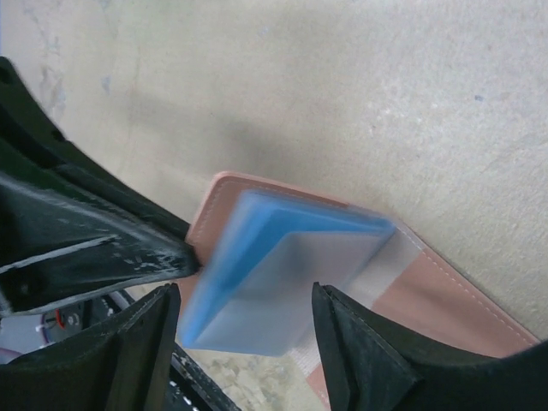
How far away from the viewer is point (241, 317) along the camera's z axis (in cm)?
16.7

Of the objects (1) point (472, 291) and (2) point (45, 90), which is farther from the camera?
(2) point (45, 90)

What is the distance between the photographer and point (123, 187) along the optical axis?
157 millimetres

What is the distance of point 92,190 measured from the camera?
0.149 m

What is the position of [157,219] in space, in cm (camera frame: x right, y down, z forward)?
(-4.9, 0.6, 15.4)

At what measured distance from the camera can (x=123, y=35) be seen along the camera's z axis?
298mm

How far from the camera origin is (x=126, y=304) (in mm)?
344

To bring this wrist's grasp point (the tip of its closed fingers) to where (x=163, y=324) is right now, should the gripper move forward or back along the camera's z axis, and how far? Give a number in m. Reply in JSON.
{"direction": "back", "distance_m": 0.034}

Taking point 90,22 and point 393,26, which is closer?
point 393,26

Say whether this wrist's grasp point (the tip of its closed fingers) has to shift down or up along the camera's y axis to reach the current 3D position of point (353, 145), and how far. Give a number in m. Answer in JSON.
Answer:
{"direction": "up", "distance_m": 0.056}

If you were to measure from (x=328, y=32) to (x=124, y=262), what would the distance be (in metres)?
0.141

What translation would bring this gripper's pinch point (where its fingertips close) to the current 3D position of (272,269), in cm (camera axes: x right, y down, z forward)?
(1.0, -0.2, 0.6)

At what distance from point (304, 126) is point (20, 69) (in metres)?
0.468

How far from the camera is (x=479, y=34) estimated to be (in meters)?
0.142

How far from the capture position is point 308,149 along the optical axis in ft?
0.638

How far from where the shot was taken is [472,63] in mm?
144

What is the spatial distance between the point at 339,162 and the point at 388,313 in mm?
75

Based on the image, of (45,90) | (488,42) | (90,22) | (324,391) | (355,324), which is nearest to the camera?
(355,324)

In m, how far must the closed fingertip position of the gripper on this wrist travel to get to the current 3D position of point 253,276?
0.006

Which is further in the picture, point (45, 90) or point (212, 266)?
point (45, 90)

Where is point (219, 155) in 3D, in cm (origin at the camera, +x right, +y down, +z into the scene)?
(-3.5, -3.2, 23.9)

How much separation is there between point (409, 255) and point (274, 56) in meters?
0.124

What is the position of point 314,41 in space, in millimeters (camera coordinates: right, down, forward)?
(20, -81, 186)

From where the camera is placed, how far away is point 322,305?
0.128 meters

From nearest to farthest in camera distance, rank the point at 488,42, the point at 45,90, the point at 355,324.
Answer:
the point at 355,324
the point at 488,42
the point at 45,90

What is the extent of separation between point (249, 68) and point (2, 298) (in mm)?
167

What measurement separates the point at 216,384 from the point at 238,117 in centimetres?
19.1
